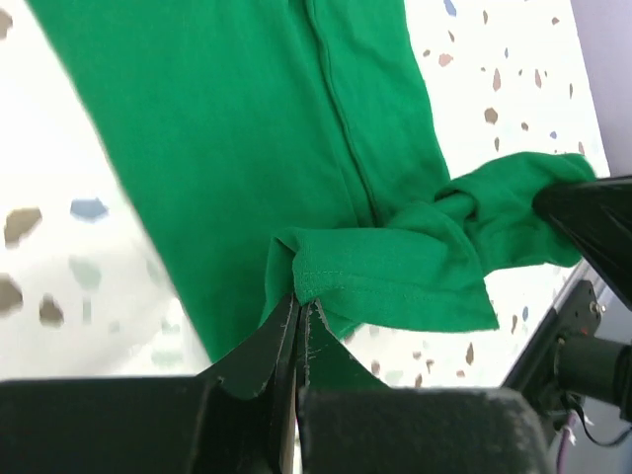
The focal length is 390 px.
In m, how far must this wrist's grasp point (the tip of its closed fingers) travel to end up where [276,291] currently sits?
0.01

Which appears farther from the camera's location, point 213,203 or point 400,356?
point 400,356

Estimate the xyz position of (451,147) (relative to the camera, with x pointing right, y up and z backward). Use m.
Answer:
(0.107, 0.077, -0.318)

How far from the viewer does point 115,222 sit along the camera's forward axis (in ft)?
0.60

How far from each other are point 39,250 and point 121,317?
0.05 metres

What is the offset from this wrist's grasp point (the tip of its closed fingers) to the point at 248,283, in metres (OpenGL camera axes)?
(-0.033, 0.000, -0.068)

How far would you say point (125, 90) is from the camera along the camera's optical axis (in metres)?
0.18

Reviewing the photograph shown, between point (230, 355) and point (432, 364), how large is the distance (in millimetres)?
267

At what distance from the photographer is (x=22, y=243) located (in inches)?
6.42

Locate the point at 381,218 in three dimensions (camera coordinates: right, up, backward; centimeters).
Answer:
(4.0, 1.5, -26.2)

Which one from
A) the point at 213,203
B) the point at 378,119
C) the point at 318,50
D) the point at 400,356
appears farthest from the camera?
the point at 400,356

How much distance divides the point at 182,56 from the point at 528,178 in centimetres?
19.2

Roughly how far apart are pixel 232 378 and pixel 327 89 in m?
0.21

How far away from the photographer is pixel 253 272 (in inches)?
8.56

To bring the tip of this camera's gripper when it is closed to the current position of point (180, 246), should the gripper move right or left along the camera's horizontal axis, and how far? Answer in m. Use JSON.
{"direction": "left", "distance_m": 0.064}

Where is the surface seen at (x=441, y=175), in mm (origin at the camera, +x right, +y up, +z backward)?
(91, 49, -292)

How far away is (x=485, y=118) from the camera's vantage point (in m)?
0.34

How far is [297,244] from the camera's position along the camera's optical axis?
0.14 meters

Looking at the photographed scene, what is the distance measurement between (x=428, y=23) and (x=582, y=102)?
0.882 ft

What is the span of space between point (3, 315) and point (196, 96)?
13.1cm

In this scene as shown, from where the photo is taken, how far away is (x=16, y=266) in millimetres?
162

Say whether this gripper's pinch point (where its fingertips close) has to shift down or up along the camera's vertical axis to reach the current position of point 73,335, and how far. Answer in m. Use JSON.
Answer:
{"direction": "down", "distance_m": 0.019}

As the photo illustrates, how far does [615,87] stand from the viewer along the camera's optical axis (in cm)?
47.6

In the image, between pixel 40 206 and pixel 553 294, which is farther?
pixel 553 294

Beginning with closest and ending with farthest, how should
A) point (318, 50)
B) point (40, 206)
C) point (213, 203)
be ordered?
1. point (40, 206)
2. point (213, 203)
3. point (318, 50)

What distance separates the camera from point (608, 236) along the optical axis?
0.18 metres

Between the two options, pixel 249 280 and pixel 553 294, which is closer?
pixel 249 280
